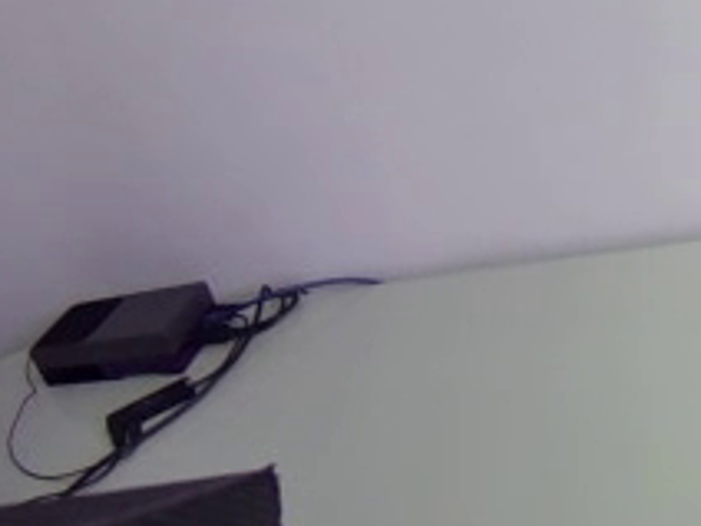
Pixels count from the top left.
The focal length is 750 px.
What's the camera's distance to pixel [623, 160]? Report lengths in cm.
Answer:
about 72.7 cm
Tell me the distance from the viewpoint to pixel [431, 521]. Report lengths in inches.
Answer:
about 20.3 in
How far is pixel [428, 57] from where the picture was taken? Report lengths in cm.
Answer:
about 73.8 cm
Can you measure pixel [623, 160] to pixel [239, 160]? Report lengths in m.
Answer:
about 0.429 m
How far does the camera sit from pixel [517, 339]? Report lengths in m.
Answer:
about 0.680 m
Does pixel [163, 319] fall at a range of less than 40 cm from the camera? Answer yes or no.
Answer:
no
